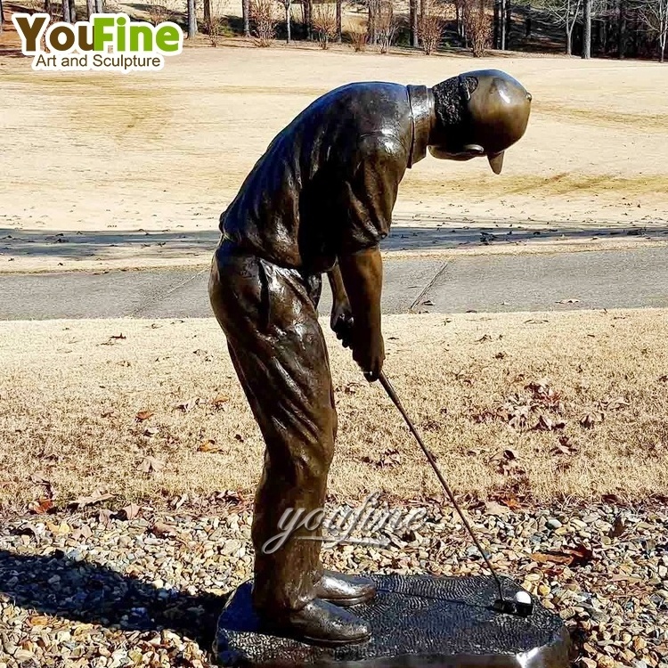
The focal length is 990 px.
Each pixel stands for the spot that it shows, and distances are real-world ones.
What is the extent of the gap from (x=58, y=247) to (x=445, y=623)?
44.1ft

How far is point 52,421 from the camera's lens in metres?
7.07

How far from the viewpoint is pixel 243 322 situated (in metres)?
3.49

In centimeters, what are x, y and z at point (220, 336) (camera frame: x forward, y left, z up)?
(908, 104, -2)

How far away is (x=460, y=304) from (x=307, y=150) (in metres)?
7.24

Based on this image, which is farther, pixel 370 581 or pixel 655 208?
pixel 655 208

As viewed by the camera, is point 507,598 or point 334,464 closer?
point 507,598

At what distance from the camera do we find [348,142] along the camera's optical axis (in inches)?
128

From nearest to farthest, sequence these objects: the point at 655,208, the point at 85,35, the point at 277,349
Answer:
the point at 277,349 < the point at 655,208 < the point at 85,35

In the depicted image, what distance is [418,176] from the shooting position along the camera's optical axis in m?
24.9

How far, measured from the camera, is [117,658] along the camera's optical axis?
4.01 meters

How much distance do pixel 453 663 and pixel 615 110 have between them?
104 ft

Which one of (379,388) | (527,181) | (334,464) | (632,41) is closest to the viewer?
(334,464)

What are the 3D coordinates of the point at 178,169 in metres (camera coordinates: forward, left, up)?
(26.47, 4.17, 4.41)

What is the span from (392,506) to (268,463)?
2.08 m

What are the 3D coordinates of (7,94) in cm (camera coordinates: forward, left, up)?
(3647, 1206, 884)

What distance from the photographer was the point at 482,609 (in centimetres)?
413

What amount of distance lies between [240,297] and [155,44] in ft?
156

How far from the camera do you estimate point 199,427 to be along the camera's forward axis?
689cm

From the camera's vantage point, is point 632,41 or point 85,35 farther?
point 632,41

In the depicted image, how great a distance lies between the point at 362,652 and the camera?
3803 mm

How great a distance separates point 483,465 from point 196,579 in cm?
215

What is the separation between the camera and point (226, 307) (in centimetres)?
351
